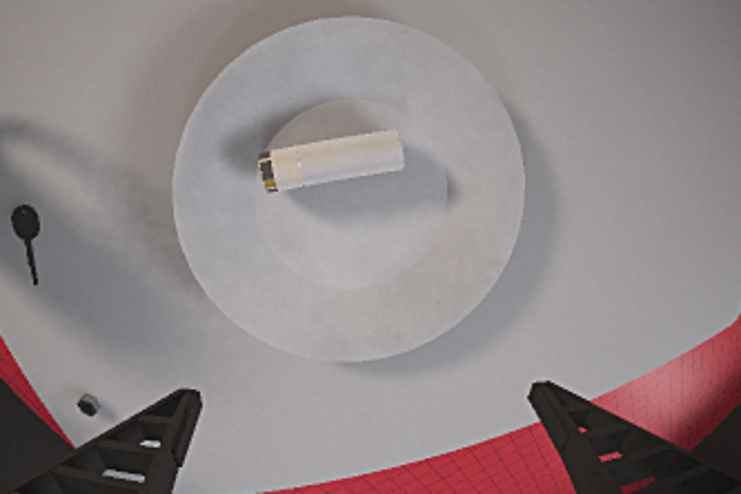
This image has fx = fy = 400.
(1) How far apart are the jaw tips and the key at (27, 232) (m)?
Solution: About 0.252 metres from the key at (27, 232).
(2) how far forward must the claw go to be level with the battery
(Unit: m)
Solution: Around 0.131 metres to go.
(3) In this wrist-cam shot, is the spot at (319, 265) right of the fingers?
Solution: No
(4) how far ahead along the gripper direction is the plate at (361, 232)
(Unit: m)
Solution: 0.152 metres along the approach axis.
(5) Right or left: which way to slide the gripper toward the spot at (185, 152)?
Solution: Confirmed: left.
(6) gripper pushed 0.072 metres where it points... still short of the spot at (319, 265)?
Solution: Yes
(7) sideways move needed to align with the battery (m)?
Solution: 0.007 metres to the left, more or less.
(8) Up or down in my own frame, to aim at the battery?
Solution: Nudge it up.
